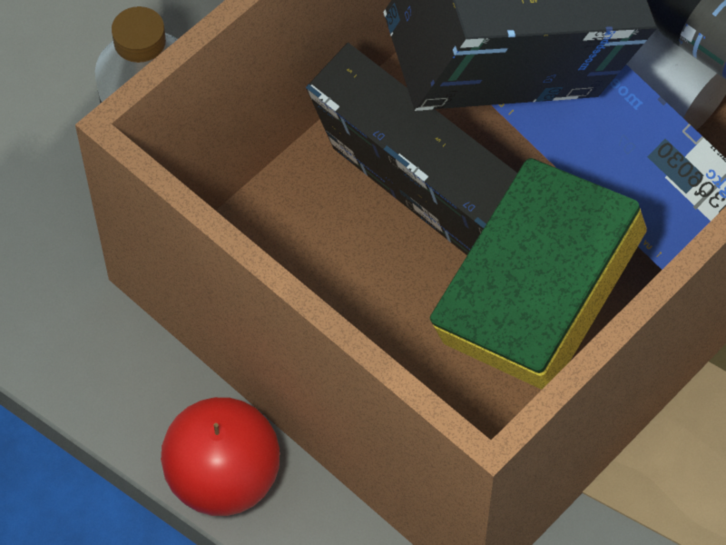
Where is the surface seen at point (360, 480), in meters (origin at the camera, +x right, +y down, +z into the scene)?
(-0.001, 0.117, 1.194)

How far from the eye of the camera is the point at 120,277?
1.267 metres

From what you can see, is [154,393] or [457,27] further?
[154,393]

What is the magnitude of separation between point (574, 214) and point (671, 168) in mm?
98

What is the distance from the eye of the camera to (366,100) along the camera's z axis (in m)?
1.235

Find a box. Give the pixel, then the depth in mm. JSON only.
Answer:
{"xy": [513, 48], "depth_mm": 1123}

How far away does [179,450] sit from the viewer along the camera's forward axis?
3.844 feet

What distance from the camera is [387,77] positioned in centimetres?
123.8

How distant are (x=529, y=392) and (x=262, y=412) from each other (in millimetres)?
157

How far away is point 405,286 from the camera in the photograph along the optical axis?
1282 mm

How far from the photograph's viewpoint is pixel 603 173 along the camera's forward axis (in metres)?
1.226

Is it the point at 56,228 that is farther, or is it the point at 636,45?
the point at 56,228

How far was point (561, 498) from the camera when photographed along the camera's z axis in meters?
1.184

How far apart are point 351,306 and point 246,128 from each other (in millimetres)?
124

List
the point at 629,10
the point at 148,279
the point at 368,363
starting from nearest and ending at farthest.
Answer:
the point at 368,363 → the point at 629,10 → the point at 148,279

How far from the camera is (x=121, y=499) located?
2.060 meters

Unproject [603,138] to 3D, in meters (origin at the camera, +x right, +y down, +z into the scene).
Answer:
(0.139, -0.077, 1.226)

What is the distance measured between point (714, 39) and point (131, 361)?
1.287ft
